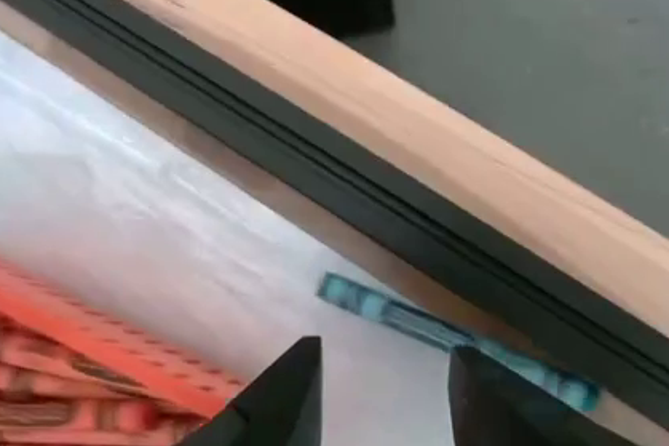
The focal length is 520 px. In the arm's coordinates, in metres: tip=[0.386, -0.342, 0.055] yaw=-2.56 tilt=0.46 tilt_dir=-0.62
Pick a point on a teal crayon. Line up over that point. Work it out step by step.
Teal crayon: pixel (350, 294)
Going straight down, the gripper lands at: (397, 349)
Error right in the picture ≈ -0.014 m
Error up in the picture ≈ 0.017 m
Picture right, in the arm's axes = (cos(yaw), sin(yaw)) = (cos(-2.56), sin(-2.56)) = (-0.836, -0.549)
Picture up, in the arm's axes = (-sin(yaw), cos(yaw)) = (0.549, -0.836)
Move = error right × picture right + error up × picture up = -0.014 × (-0.836, -0.549) + 0.017 × (0.549, -0.836) = (0.021, -0.007) m
Target = tip + move = (0.386, -0.342) + (0.021, -0.007) = (0.407, -0.349) m
Length of the move = √(0.021² + (-0.007)²) = 0.022 m
Lined up before moving (within 0.02 m)? 0.022 ≥ 0.02, so no
